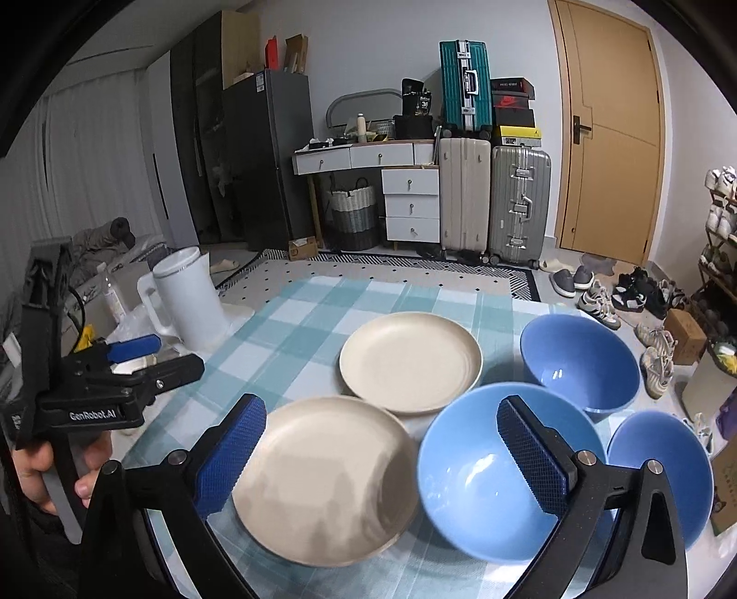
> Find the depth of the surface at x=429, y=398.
around 39 centimetres
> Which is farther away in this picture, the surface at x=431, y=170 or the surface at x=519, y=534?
the surface at x=431, y=170
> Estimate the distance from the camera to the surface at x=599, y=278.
around 163 centimetres
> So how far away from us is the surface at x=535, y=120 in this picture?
around 156 centimetres
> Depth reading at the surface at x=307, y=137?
around 206 centimetres
